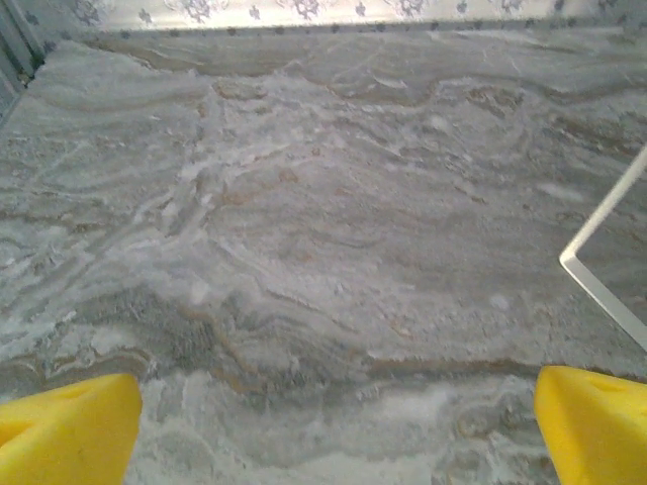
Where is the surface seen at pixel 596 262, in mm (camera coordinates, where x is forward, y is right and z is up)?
(252, 172, -12)

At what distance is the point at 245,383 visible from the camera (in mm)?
204

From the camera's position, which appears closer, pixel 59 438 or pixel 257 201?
pixel 59 438

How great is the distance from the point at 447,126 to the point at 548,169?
0.086m

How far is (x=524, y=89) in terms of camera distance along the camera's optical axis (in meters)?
0.370

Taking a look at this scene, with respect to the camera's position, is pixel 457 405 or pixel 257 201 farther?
pixel 257 201

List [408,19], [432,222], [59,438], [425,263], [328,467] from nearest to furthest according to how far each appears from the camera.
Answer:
[59,438] < [328,467] < [425,263] < [432,222] < [408,19]

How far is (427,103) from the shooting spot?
1.164ft

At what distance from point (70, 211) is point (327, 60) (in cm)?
27.1

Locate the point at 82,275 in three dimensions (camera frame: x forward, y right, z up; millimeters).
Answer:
(242, -151, -20)

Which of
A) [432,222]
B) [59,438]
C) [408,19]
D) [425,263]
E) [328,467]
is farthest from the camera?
[408,19]

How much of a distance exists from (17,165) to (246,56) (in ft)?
0.739

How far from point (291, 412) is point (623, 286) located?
0.213 m

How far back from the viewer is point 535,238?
0.263 meters

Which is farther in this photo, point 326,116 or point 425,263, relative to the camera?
point 326,116

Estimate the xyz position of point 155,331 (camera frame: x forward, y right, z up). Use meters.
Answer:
(0.220, -0.097, -0.050)

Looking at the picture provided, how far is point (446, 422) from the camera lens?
19.3 cm

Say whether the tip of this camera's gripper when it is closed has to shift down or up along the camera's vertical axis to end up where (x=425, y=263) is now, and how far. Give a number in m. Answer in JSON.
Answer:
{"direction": "up", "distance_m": 0.022}

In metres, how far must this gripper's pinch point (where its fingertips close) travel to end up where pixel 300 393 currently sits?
0.117

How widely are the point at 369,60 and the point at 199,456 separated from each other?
0.371 meters

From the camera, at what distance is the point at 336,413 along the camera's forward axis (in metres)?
0.195

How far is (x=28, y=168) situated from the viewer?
0.979 feet

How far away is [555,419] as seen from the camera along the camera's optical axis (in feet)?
0.283

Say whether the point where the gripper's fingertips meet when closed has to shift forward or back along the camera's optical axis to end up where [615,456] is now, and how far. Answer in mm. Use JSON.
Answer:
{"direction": "back", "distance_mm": 24}

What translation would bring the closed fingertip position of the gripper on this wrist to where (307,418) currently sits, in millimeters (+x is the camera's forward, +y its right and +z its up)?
(101, -11, -51)

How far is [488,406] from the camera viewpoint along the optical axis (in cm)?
19.8

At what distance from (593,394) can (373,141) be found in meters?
0.271
